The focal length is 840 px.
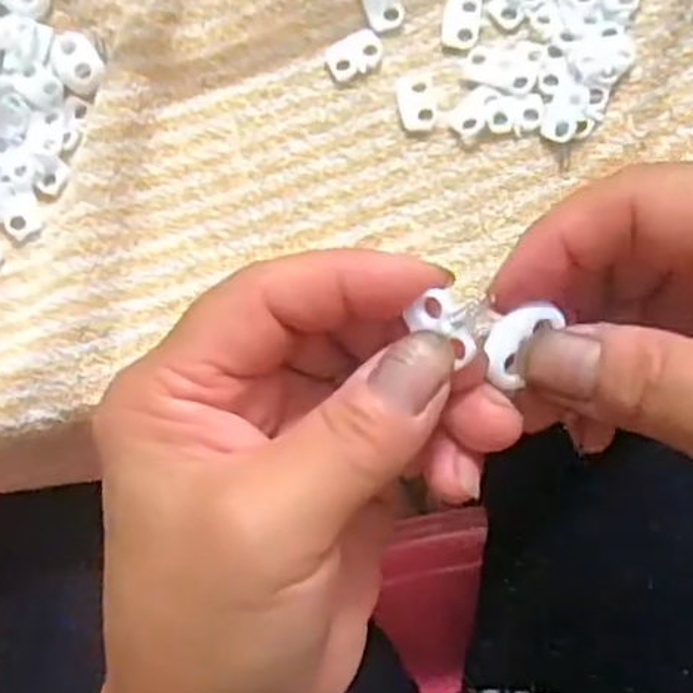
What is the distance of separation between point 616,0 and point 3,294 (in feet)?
0.75

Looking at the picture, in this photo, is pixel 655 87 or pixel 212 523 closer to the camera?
pixel 212 523

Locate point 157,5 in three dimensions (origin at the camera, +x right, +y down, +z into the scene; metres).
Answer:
(-0.063, -0.115, 0.287)

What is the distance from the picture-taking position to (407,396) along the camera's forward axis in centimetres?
17.8

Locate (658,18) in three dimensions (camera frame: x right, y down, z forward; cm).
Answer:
(10.2, -10.7, 27.6)

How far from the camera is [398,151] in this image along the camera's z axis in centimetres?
28.4

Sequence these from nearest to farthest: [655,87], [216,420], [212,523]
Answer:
[212,523]
[216,420]
[655,87]

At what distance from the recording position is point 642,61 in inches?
10.70

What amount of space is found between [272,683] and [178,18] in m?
0.22

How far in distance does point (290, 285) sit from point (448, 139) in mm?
124

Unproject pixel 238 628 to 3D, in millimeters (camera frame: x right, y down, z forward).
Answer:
(-21, 54, 161)

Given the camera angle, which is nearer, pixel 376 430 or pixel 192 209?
pixel 376 430

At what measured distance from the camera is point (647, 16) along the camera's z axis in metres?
0.28

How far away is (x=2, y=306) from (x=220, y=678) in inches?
6.84

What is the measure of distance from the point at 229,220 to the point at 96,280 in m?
0.05

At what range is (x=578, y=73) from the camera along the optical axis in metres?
0.28

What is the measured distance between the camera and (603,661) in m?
0.36

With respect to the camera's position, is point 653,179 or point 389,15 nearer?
point 653,179

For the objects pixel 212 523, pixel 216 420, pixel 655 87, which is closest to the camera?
pixel 212 523

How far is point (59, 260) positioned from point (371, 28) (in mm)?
131

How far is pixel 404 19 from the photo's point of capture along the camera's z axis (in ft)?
0.95

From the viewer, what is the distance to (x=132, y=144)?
0.935ft

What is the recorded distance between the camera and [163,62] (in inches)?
11.43
